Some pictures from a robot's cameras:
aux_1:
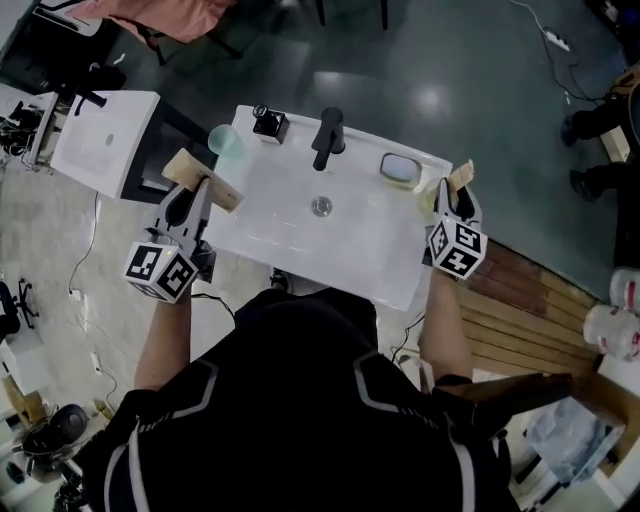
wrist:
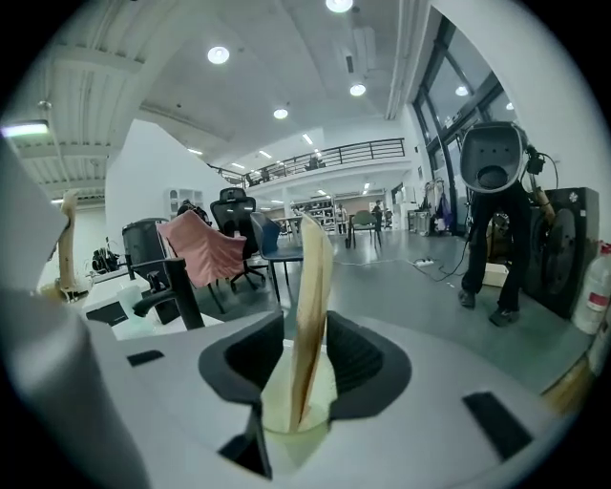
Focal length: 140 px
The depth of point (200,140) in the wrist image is 523 centimeters.
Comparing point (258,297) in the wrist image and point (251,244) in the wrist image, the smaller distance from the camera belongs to point (258,297) in the wrist image.
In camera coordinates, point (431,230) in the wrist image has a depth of 301 centimeters.
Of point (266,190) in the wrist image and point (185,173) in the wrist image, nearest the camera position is point (185,173) in the wrist image.
